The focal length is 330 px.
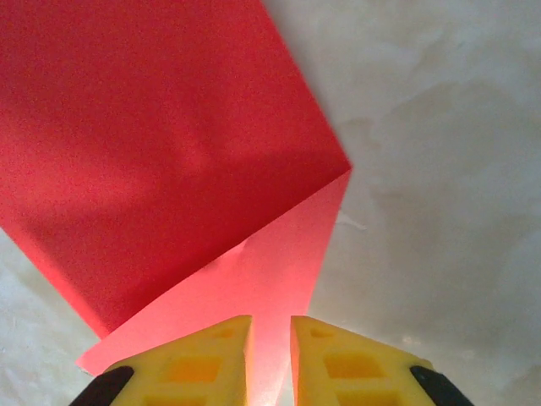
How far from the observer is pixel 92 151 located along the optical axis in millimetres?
101

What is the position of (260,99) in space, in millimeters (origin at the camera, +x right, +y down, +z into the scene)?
(-3, -33, 103)

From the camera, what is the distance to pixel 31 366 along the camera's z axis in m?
0.16

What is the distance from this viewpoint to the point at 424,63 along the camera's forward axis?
9.4 cm

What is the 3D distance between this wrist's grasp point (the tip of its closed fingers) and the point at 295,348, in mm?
15

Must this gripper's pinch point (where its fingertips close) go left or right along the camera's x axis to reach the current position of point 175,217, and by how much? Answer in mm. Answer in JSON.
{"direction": "left", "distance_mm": 31}

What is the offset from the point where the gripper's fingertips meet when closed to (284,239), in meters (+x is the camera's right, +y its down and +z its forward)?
(0.004, -0.025, 0.016)

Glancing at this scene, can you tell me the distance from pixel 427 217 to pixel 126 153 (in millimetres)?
94

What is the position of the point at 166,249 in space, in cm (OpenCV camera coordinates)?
(-3.3, 1.4, 10.7)

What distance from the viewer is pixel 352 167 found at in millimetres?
104

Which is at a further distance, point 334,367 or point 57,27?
point 57,27

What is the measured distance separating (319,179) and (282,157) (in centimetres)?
1.3

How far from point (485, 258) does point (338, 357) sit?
0.06 metres

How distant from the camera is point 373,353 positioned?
0.227 feet

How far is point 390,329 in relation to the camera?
108 millimetres

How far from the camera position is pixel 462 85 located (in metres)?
0.09

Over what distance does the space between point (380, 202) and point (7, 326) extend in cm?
18.2

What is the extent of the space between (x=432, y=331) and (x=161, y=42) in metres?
0.12

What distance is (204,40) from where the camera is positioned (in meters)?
0.10

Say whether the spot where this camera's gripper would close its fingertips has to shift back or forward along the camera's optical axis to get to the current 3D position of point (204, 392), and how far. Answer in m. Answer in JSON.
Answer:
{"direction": "back", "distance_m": 0.036}

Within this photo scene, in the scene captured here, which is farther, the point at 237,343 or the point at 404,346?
the point at 404,346

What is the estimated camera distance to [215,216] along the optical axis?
0.11 metres

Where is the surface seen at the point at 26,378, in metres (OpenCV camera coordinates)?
(-0.120, 0.084, 0.161)

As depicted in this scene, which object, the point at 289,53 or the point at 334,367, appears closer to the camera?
the point at 334,367

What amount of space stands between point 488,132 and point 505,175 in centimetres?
1.3
